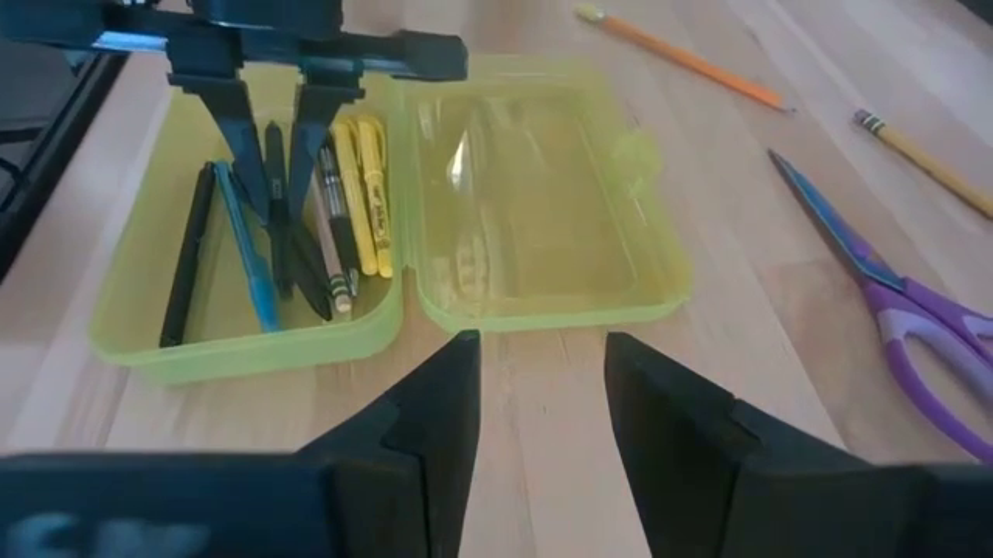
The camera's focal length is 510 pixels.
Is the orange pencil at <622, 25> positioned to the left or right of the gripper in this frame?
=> Right
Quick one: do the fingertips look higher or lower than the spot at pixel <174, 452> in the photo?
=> Higher
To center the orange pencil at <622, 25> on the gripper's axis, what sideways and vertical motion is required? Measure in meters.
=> Right 0.095 m; up 0.105 m
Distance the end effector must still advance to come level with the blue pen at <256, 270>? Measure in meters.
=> ~0.157 m
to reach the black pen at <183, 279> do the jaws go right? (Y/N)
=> N
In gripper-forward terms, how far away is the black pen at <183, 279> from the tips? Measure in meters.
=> ~0.154 m
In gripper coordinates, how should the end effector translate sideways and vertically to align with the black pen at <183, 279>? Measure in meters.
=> Left 0.178 m; down 0.040 m
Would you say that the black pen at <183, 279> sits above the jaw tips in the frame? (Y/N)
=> Y
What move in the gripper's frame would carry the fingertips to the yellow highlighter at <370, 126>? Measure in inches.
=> Left 3.8 in; up 1.2 in; forward 10.1 in
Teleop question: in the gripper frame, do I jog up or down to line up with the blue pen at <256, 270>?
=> Down
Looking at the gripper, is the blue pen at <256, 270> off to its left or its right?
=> Left
